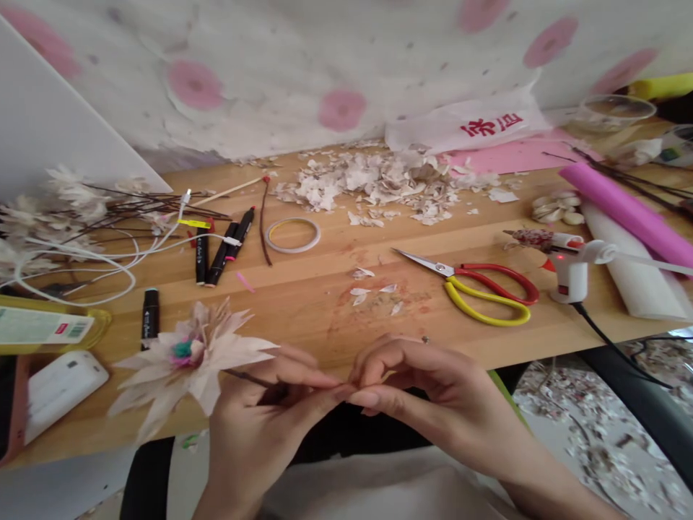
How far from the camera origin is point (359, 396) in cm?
13.5

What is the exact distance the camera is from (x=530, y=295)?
31.7cm

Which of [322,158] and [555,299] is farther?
[322,158]

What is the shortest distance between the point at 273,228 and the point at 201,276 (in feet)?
0.491

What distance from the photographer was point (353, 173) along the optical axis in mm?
419

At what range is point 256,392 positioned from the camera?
139 mm

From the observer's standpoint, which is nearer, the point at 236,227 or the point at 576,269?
the point at 576,269

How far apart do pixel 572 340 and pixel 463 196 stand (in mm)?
307

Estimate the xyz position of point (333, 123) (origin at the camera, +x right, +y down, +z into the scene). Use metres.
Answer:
(-0.029, -0.366, 0.464)

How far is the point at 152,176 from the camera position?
0.377 metres

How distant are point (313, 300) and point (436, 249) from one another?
0.211m

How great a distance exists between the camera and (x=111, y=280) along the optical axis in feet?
1.071

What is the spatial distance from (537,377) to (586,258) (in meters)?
0.921

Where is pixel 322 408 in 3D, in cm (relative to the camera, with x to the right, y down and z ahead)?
(-1.5, 12.3, 14.1)

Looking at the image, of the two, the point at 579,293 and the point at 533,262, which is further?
the point at 533,262

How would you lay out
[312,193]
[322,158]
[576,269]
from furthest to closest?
[322,158]
[312,193]
[576,269]

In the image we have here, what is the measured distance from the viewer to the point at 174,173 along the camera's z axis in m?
0.461

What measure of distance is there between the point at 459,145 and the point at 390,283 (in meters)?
0.380

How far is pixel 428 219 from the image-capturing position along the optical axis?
0.391 m

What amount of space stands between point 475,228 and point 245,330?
39.9 cm

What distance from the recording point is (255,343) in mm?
107

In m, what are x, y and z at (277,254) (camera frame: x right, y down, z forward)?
(-0.111, -0.011, 0.353)

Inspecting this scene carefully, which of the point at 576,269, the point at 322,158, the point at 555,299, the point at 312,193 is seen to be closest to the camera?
the point at 576,269
